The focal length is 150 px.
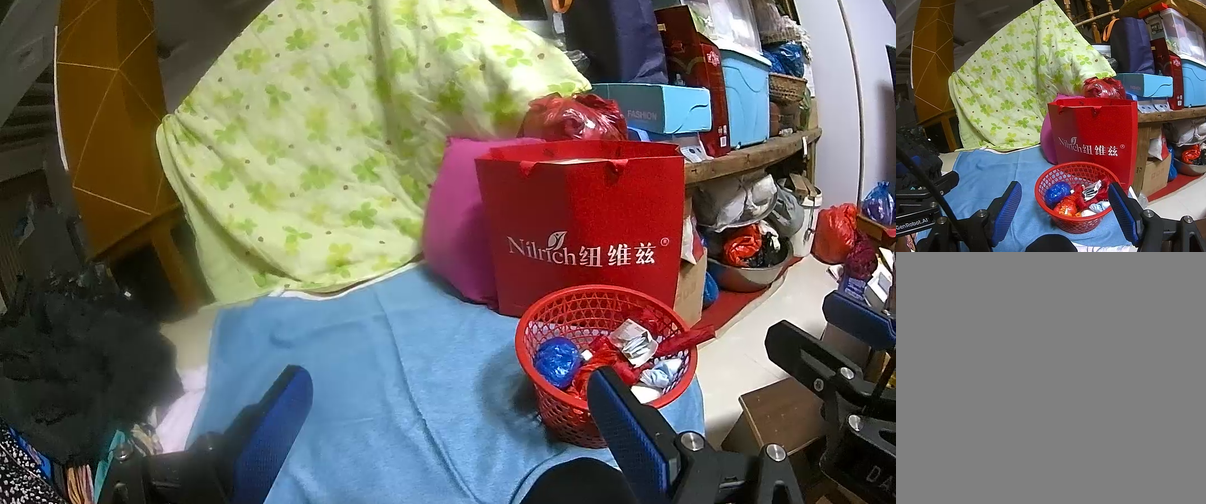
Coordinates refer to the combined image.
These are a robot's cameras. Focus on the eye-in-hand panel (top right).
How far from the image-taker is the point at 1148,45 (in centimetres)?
61.2

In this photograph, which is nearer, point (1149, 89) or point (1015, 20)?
point (1149, 89)

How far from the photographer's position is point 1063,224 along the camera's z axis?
0.335 meters

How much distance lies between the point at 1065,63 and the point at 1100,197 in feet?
2.651

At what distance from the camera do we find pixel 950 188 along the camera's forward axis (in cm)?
12.1

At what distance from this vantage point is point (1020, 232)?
377 millimetres

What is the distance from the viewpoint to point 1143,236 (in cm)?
5.3

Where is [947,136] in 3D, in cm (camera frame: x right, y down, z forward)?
(-97.6, 6.3, 114.9)

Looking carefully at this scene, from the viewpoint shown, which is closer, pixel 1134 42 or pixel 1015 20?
pixel 1134 42

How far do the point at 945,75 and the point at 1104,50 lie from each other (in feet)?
5.269

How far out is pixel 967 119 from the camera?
1.191 meters

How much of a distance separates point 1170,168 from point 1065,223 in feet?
3.463

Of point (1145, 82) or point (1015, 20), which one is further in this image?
point (1015, 20)

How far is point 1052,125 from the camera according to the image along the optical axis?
62.4 cm

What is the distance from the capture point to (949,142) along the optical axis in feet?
3.819

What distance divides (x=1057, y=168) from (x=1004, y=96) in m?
1.017

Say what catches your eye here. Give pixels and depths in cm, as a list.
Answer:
- blue towel [1003, 170]: 80.2 cm
- red basket [1073, 204]: 36.5 cm

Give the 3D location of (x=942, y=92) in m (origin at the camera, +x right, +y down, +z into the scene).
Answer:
(-1.042, -0.358, 1.128)
